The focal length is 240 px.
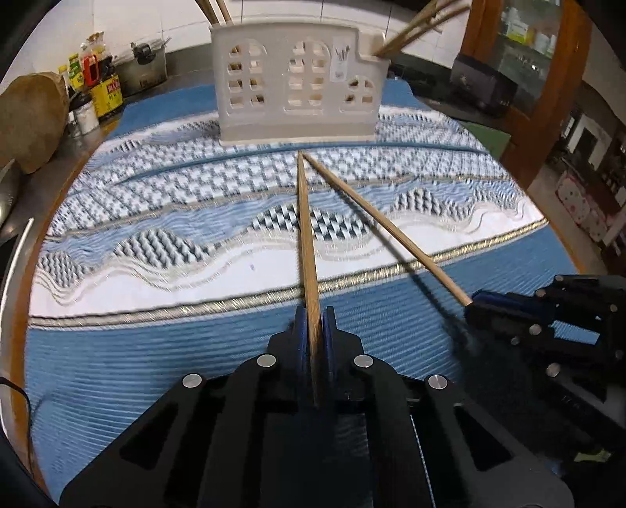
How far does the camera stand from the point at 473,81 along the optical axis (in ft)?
2.226

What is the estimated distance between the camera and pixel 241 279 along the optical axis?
15.4cm

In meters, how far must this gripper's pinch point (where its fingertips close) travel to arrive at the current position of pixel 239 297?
0.052

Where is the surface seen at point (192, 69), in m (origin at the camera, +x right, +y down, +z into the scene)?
(-0.498, -0.743, 0.666)

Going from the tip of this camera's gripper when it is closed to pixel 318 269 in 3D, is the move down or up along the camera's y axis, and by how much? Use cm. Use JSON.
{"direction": "up", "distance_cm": 2.4}

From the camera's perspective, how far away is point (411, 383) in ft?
0.232

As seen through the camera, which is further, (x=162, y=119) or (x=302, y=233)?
(x=162, y=119)

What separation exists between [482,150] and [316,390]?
1.481 feet

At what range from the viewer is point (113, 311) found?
0.125 meters

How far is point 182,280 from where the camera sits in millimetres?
148

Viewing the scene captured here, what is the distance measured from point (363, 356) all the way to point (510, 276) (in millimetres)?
200

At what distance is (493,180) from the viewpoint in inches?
11.17

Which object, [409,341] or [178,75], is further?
[178,75]

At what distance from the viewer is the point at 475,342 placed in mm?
140

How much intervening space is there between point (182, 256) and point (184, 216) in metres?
0.043

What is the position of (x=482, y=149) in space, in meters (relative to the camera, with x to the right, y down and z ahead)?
(0.302, -0.189, 0.330)

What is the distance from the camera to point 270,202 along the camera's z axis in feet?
0.653

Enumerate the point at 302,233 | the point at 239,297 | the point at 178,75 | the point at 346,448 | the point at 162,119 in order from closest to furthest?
the point at 346,448, the point at 239,297, the point at 302,233, the point at 162,119, the point at 178,75

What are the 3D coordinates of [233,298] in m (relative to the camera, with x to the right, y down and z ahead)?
(-0.053, 0.029, 0.146)

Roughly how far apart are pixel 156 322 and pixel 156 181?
0.508 feet

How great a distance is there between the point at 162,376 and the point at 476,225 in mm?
300

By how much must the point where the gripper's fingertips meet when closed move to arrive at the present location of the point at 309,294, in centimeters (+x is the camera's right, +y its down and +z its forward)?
(-0.3, -1.1, 0.8)

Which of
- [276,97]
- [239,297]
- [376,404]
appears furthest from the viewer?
[276,97]

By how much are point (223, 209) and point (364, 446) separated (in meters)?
0.199

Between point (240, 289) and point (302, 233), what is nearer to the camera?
point (240, 289)

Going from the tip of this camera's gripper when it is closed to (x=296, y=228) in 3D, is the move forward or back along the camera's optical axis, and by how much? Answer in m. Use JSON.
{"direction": "forward", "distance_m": 0.053}

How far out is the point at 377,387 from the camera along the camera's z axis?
0.065 m
